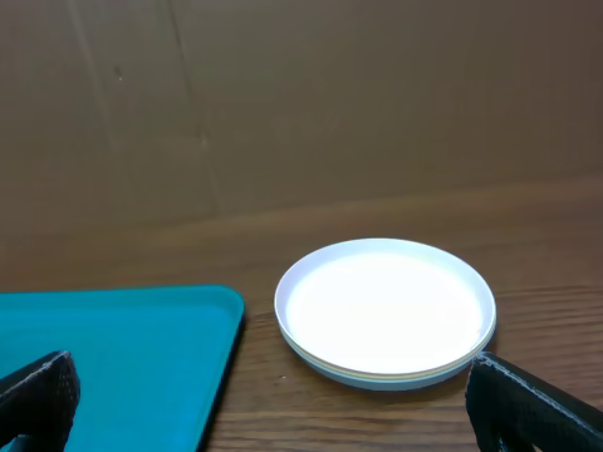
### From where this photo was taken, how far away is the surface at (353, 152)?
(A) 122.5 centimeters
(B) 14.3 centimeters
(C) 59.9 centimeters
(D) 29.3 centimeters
C

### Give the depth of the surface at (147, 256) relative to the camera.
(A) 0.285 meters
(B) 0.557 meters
B

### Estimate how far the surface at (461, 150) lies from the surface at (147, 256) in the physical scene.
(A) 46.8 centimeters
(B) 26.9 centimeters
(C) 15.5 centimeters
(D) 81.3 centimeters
A

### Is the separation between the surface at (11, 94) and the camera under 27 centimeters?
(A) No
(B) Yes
A

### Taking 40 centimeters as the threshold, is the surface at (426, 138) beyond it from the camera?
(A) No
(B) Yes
B

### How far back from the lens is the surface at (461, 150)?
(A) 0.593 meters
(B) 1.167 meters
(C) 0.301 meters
A

